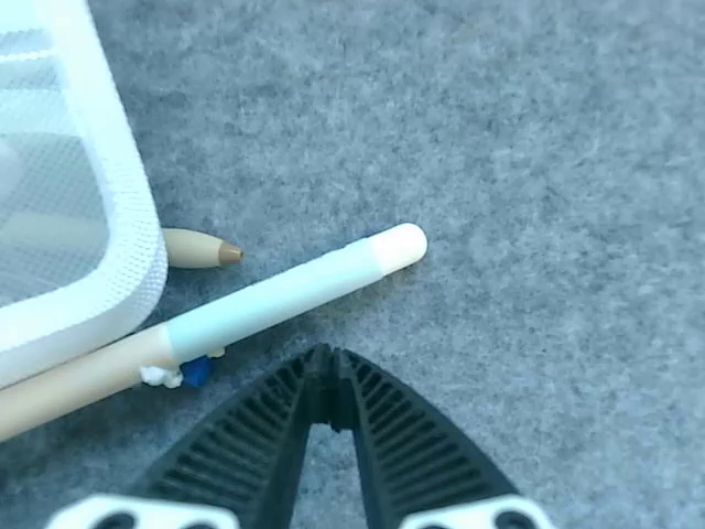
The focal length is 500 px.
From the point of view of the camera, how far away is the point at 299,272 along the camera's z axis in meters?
0.133

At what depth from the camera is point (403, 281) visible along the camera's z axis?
0.471 ft

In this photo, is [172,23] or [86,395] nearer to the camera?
[86,395]

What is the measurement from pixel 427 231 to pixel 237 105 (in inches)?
2.82

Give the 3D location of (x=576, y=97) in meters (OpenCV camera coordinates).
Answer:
(0.062, -0.050, 0.148)

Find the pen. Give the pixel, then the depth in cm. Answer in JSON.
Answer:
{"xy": [275, 304], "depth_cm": 13.0}

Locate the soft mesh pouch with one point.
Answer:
(133, 222)

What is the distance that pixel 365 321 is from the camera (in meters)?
0.143

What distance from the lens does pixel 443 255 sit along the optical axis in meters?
0.144

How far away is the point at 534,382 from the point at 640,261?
45mm

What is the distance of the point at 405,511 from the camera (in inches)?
3.13

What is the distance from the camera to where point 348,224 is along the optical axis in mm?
146

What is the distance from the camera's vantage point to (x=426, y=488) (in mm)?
84

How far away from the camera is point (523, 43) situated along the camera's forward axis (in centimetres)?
15.2

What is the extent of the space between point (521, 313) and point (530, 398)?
0.075ft

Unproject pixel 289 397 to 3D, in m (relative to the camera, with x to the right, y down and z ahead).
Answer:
(-0.017, 0.029, 0.109)
